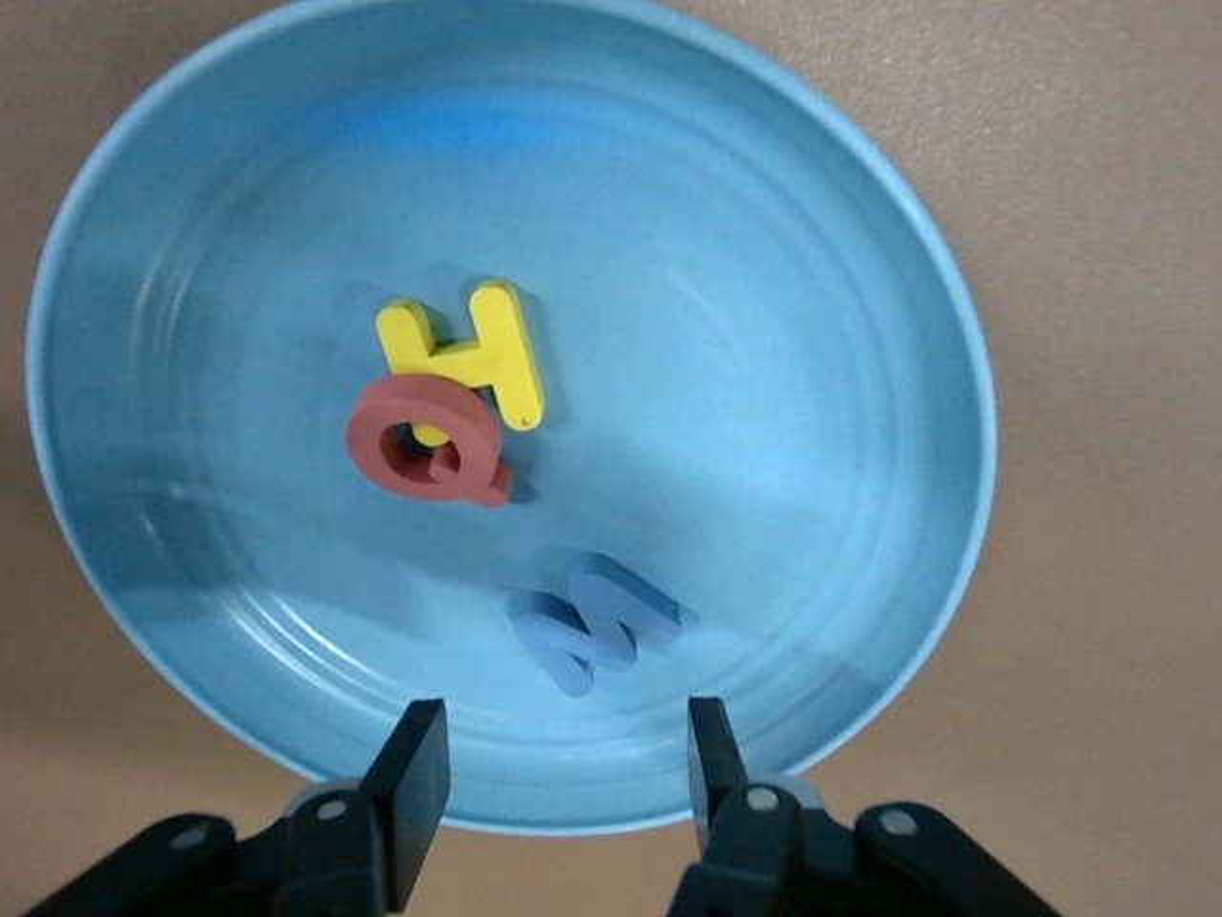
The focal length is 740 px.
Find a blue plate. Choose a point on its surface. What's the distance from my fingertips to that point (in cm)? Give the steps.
Where the fingertips would meet: at (566, 730), depth ~ 16.4 cm
Blue plate: at (766, 434), depth ~ 16.7 cm
Forward = object depth - fingertip depth = 16.7 - 16.4 = 0.3 cm
Right of the fingertips ~ 4.5 cm
Down from the fingertips ~ -6.6 cm
Straight-line distance = sqrt(forward**2 + right**2 + down**2) = sqrt(0.3**2 + 4.5**2 + (-6.6)**2) = 8.0 cm
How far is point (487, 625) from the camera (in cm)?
19.2
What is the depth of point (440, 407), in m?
0.151
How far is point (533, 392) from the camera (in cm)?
15.4
